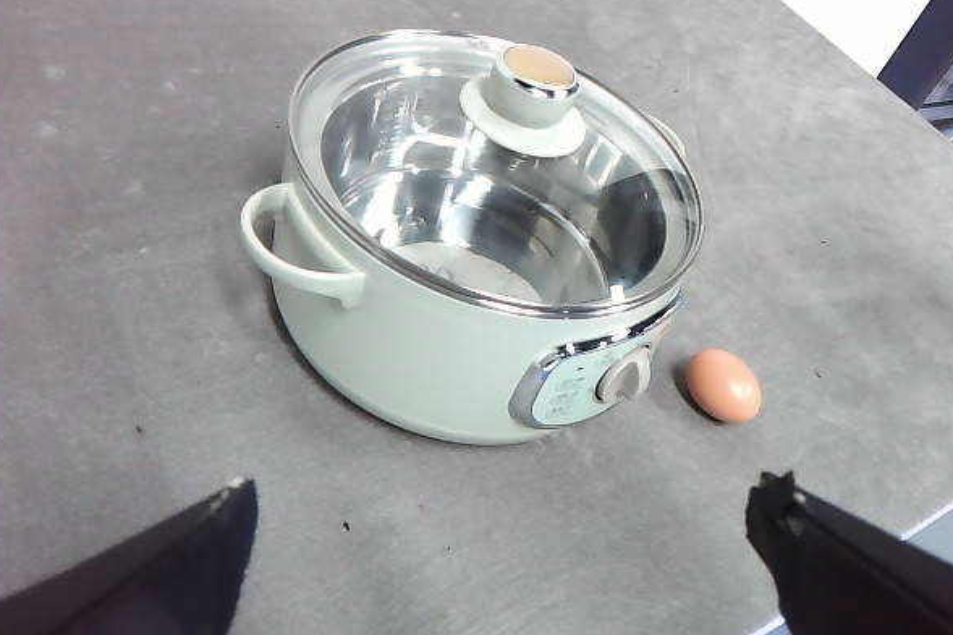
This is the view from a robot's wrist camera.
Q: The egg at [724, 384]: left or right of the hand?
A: right
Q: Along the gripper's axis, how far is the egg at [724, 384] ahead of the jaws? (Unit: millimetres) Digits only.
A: 349
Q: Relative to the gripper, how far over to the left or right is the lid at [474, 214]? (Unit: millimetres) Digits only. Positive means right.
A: -23
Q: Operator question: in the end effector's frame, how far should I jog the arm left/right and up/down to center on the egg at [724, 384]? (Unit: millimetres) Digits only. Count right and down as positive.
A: 149, 125
